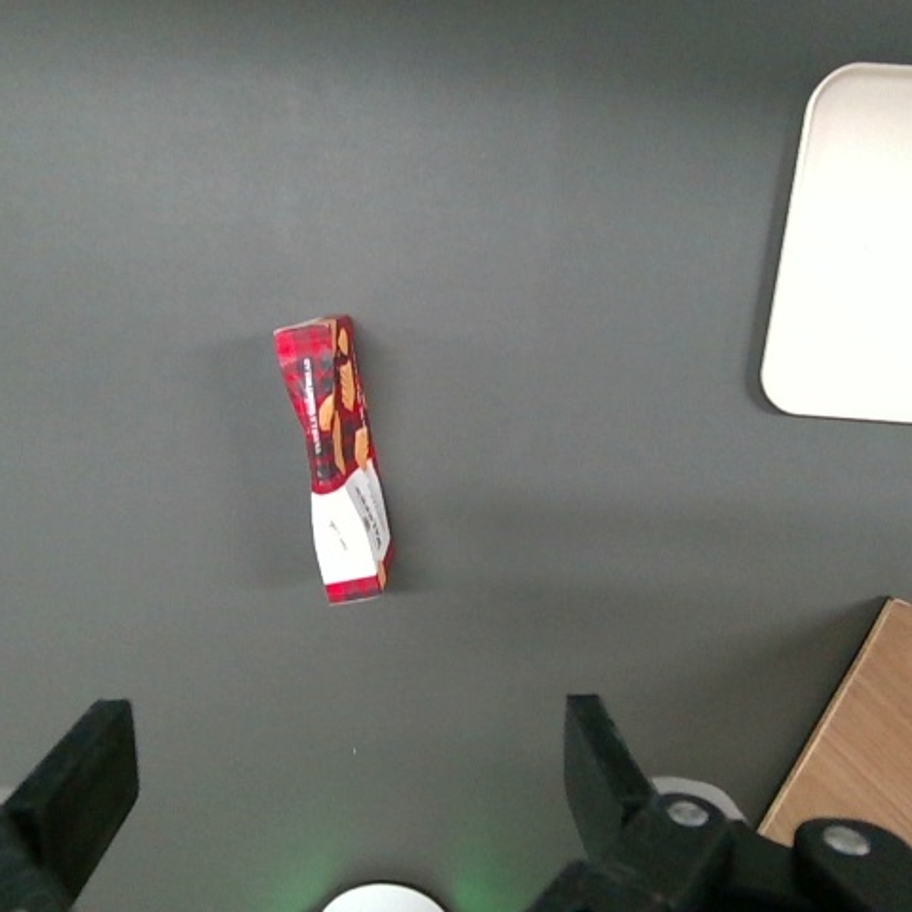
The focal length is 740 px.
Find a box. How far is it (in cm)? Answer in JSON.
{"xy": [337, 456], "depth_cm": 54.8}
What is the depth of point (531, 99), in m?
0.571
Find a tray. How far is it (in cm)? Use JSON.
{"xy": [897, 249], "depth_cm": 58.1}
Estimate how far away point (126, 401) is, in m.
0.634
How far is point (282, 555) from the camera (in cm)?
65.8
